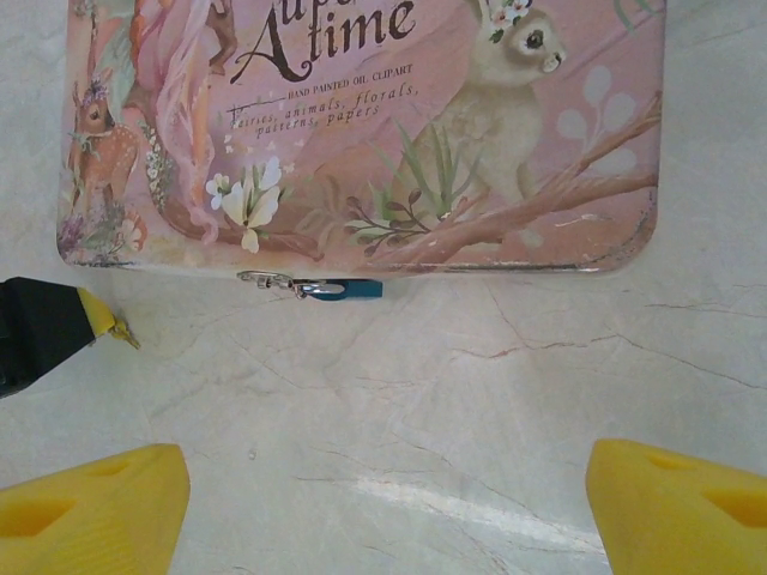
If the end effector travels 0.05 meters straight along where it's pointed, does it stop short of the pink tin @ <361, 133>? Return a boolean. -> True
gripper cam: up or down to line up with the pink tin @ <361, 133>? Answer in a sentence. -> The gripper, to aim squarely at the pink tin @ <361, 133>, must move in the image up.
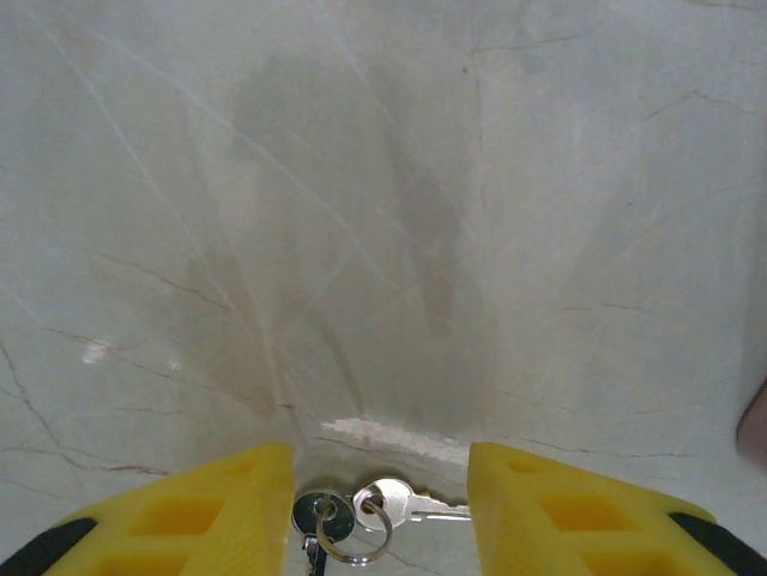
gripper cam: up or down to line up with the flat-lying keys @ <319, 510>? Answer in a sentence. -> The gripper, to aim squarely at the flat-lying keys @ <319, 510>, must move in the image down.
